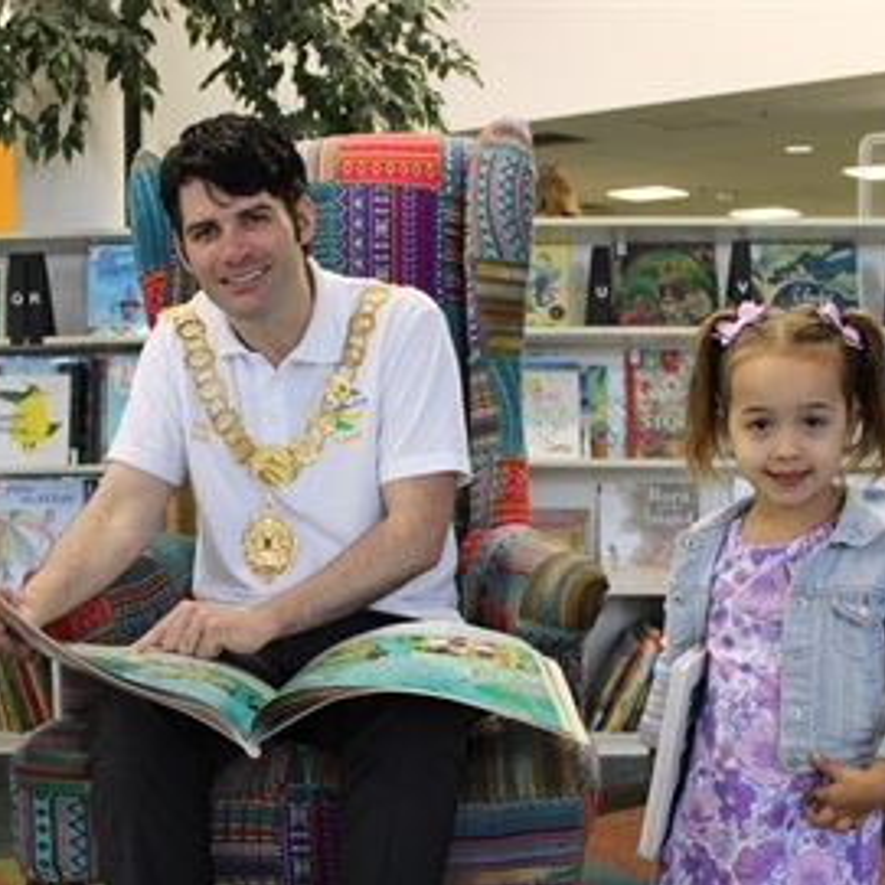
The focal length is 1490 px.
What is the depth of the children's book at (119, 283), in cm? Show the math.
Endpoints: (117, 243), (117, 333)
True span ≈ 23.8 cm
Apparent span = 333 − 243 = 90 px
Distance from the camera = focal length × true span / apparent span = 1490 × 23.8 / 90 = 394.0 cm
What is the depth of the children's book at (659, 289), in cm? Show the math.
Endpoints: (614, 285), (718, 285)
True span ≈ 27.2 cm
Apparent span = 718 − 614 = 104 px
Distance from the camera = focal length × true span / apparent span = 1490 × 27.2 / 104 = 389.7 cm
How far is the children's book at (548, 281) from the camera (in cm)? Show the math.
Endpoints: (551, 244), (547, 327)
True span ≈ 21.9 cm
Apparent span = √((551 − 547)² + (327 − 244)²) = 83 px
Distance from the camera = focal length × true span / apparent span = 1490 × 21.9 / 83 = 393.1 cm
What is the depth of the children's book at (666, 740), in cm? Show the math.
Endpoints: (691, 647), (645, 861)
True span ≈ 23.4 cm
Apparent span = √((691 − 645)² + (861 − 647)²) = 219 px
Distance from the camera = focal length × true span / apparent span = 1490 × 23.4 / 219 = 159.2 cm
